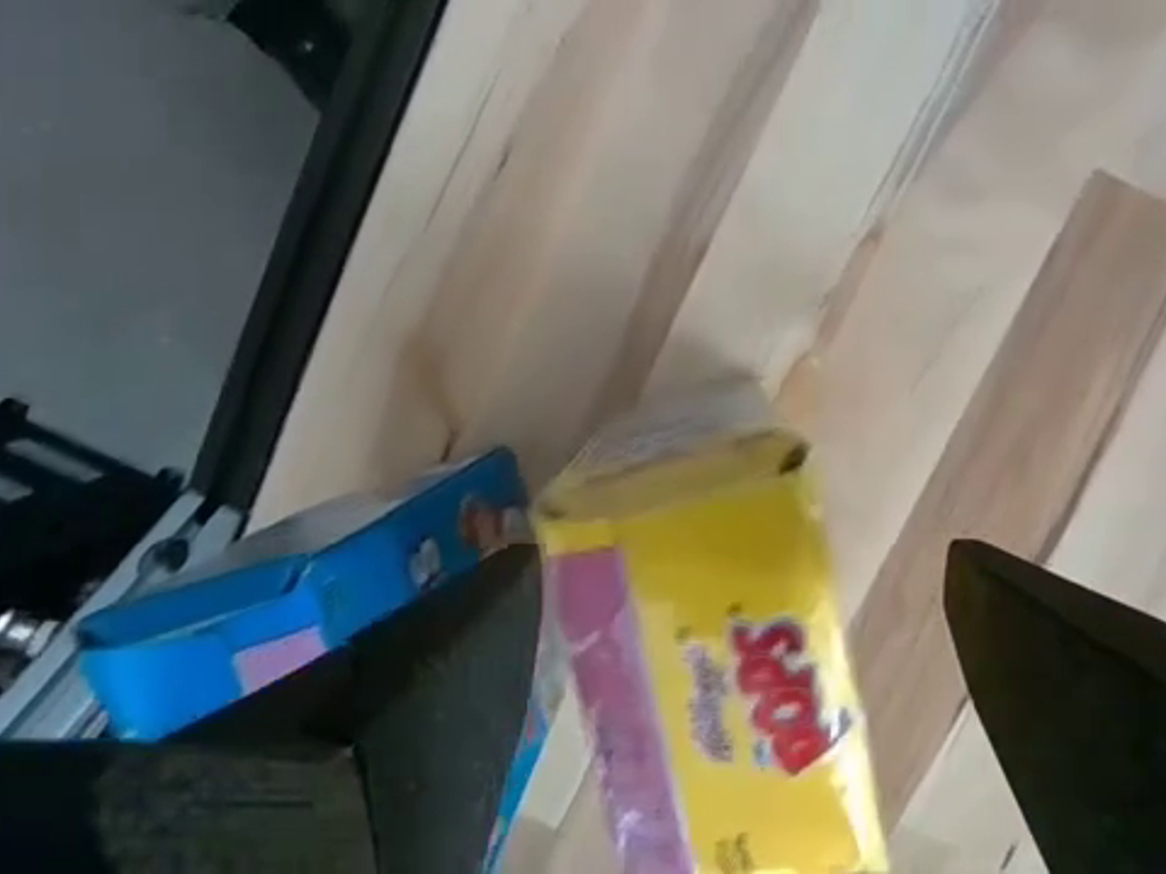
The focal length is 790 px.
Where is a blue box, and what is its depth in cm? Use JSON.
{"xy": [302, 605], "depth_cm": 11.8}
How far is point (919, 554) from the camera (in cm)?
23.7
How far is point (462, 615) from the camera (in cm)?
8.0
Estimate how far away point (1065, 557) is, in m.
0.235
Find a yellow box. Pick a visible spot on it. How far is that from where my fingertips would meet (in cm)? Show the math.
Where the fingertips would meet: at (752, 573), depth ≈ 10.9 cm
Yellow box: at (712, 656), depth ≈ 11.4 cm
Ahead = object depth − fingertip depth = 11.4 − 10.9 = 0.5 cm
Right of the fingertips ≈ -0.5 cm
Down from the fingertips ≈ 1.3 cm
Total distance = √(ahead² + right² + down²) = √(0.5² + (-0.5)² + 1.3²) = 1.5 cm
